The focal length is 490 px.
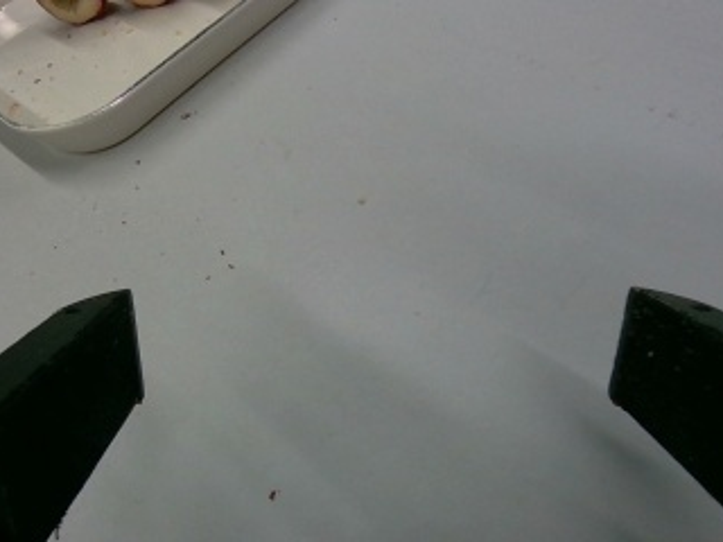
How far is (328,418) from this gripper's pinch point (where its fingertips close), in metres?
0.030

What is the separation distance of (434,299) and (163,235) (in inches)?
3.36

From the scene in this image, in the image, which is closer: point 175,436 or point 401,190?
point 175,436

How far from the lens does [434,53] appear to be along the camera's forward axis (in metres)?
0.179

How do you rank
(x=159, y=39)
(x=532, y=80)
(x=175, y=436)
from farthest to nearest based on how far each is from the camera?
(x=159, y=39) > (x=532, y=80) > (x=175, y=436)

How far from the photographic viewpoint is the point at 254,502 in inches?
4.25

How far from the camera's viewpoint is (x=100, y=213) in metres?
0.158

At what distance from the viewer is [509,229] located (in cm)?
13.8

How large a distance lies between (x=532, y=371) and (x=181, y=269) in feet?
0.325

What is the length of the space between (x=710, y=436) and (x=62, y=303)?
155 millimetres

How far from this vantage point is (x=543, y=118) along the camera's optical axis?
158 mm

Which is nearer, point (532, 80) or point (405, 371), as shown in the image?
point (405, 371)

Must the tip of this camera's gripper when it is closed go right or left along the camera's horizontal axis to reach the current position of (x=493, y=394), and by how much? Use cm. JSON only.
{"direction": "right", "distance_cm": 2.9}

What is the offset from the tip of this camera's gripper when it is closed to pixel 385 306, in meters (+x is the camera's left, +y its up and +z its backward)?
(-0.005, -0.003, -0.017)

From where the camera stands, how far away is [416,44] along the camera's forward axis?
183 millimetres

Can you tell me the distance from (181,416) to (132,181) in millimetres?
87

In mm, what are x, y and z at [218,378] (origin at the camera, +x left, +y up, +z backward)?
(37, -28, -124)

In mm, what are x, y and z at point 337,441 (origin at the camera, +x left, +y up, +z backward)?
(6, -39, -113)

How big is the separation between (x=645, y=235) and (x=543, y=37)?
0.087 metres

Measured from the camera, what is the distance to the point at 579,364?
117 mm

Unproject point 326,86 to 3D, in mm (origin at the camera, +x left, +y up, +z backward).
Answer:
(13, 67, -177)

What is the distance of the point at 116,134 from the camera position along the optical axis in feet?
0.549

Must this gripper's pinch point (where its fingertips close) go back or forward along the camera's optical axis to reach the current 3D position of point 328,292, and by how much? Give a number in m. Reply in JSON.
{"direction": "forward", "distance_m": 0.021}

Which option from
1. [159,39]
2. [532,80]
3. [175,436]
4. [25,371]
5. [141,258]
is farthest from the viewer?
[159,39]

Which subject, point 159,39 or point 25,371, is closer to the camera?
point 25,371

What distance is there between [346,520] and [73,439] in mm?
60

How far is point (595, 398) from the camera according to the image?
0.113 meters
